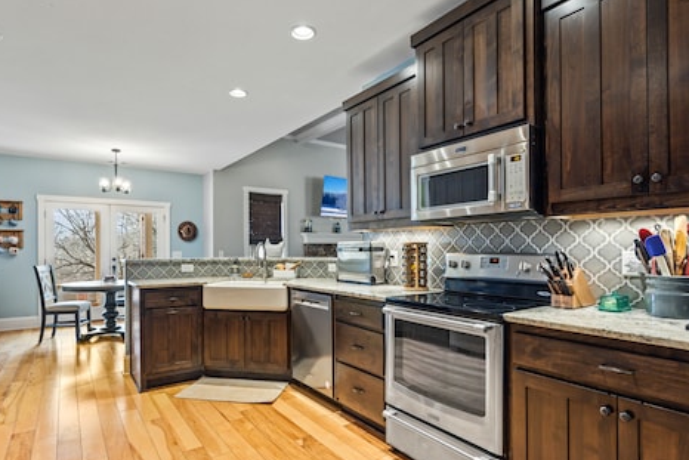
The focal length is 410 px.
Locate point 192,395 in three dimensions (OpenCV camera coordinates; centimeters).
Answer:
(-120, 131, 312)

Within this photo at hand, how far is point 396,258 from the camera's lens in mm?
3272

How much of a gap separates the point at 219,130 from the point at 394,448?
3.87 meters

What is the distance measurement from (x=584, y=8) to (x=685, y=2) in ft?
1.22

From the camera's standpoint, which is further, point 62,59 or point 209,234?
point 209,234

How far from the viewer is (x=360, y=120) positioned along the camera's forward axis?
10.7ft

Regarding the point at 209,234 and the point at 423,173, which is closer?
the point at 423,173

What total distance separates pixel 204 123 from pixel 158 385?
108 inches

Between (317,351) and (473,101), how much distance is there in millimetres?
2019

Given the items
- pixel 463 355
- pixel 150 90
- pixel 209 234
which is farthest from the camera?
pixel 209 234

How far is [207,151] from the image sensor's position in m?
5.71

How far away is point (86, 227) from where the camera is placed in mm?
6351

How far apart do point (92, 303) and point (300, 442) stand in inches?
212

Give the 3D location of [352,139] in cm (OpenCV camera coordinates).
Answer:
(5, -72, 332)

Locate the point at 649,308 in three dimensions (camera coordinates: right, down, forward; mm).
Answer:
(1263, 329, 1762)

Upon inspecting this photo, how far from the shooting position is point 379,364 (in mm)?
2532

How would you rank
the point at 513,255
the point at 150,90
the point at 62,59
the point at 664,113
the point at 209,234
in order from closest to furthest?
the point at 664,113, the point at 513,255, the point at 62,59, the point at 150,90, the point at 209,234

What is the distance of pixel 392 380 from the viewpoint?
92.6 inches

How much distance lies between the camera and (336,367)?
2.88 meters

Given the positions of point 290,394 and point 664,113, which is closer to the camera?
point 664,113

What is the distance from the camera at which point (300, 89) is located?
364 cm

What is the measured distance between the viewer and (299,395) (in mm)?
3182

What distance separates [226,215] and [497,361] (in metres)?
5.75
